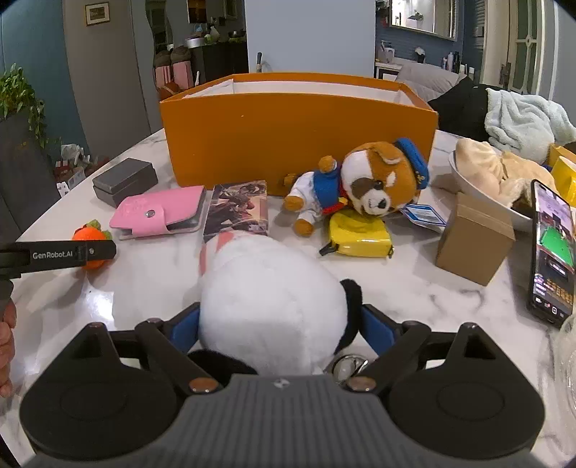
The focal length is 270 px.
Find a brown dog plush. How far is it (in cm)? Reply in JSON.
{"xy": [381, 176], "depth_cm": 19.9}
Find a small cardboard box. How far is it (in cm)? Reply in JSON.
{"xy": [477, 241], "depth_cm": 18.1}
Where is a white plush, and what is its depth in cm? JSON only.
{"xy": [274, 312], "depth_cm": 10.2}
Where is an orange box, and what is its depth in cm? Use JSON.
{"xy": [266, 127], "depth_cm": 24.9}
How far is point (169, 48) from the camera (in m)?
2.194
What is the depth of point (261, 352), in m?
0.098
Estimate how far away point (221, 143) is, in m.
0.271
